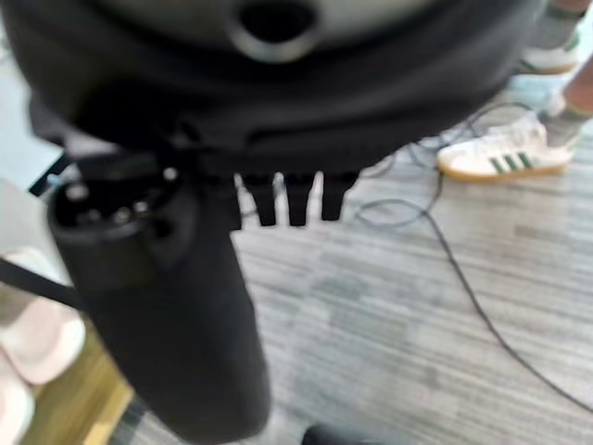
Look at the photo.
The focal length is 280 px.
Question: The spot at pixel column 577, row 232 from the spot at pixel column 518, row 221, distance? In inches, please. No need to be exact.
Answer: About 4 inches

Question: The spot at pixel column 518, row 73 from the spot at pixel column 141, row 283, distance? In inches, please. No need to be exact.
Answer: About 44 inches

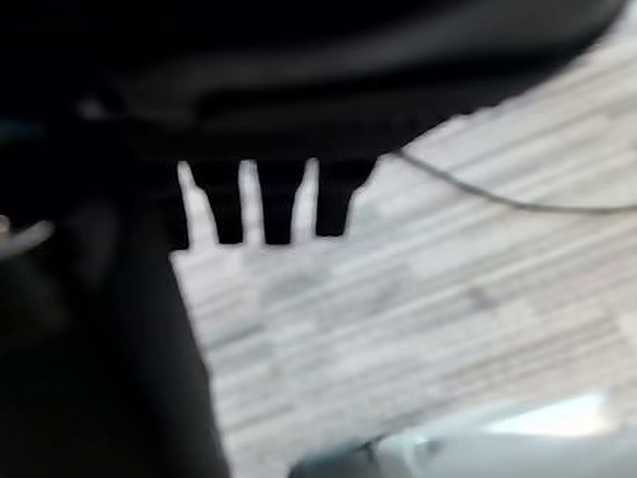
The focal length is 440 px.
Question: The spot at pixel column 233, row 465 from the spot at pixel column 301, row 367, distance? In inches, please. No need to be exact.
Answer: About 6 inches

Question: The spot at pixel column 332, row 431 from the spot at pixel column 561, row 224, distance? In inches, please. No need to be exact.
Answer: About 15 inches

